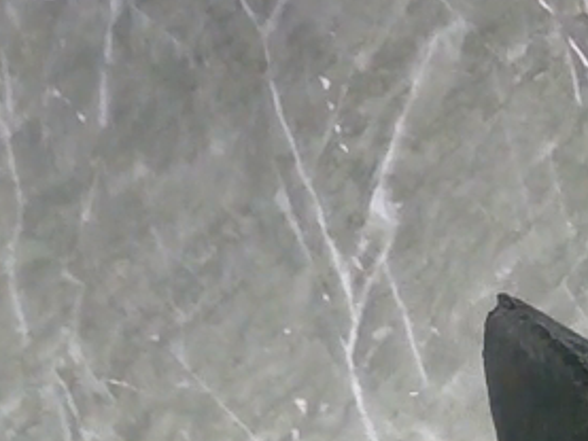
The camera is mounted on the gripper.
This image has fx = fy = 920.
The camera sees the spot at pixel (134, 431) at a depth of forty-one centimetres.
Seen from the camera, the spot at pixel (96, 43) lies at a depth of forty-one centimetres.
The spot at pixel (470, 403) is at a depth of forty-one centimetres.
The distance from the camera to the spot at pixel (485, 75) comes out to forty-one centimetres.
The distance from the camera to the spot at pixel (79, 145) comes out to forty-one centimetres.
Judging by eye, the spot at pixel (351, 187) is forty-one centimetres from the camera.
From the viewpoint of this photo, the spot at pixel (217, 22) is forty-one centimetres away.
